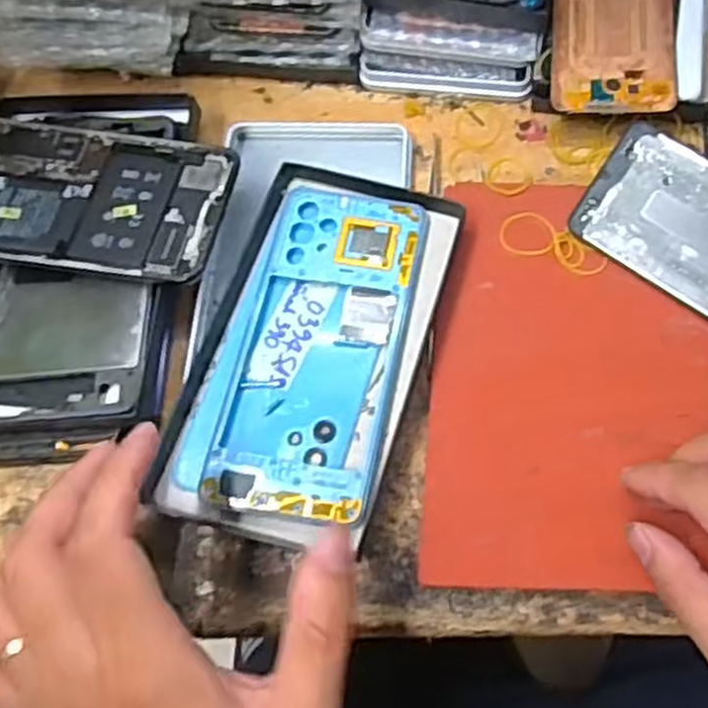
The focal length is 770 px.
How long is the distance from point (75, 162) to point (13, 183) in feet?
0.096

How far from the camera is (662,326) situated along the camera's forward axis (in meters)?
0.372

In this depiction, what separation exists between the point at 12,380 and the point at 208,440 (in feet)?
0.312

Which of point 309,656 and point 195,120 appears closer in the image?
point 309,656

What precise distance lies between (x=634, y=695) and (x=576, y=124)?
42.0cm

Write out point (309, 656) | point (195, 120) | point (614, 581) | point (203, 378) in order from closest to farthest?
point (309, 656) → point (614, 581) → point (203, 378) → point (195, 120)

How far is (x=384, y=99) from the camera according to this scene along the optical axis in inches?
17.42

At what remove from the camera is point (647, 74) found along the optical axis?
1.247 ft

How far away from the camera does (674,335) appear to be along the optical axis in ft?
1.215

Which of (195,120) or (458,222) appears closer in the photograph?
(458,222)

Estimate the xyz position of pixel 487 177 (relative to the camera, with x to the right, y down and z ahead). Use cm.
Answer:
(7.5, -9.9, 41.7)

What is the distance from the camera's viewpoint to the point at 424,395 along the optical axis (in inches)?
15.23

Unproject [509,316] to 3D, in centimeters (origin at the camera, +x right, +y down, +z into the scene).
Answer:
(7.9, -1.9, 38.5)

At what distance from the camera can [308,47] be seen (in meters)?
0.425

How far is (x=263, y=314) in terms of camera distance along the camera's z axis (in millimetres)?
389

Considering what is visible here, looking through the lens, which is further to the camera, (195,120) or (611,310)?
(195,120)

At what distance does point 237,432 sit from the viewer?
372 millimetres

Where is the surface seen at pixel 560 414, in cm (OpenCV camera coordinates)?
(9.9, 2.8, 36.7)

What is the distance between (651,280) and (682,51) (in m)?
0.136

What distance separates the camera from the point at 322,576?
0.297m

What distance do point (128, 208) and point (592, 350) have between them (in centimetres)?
23.6

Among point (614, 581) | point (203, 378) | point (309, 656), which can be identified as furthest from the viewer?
point (203, 378)

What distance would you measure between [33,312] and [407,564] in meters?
0.209
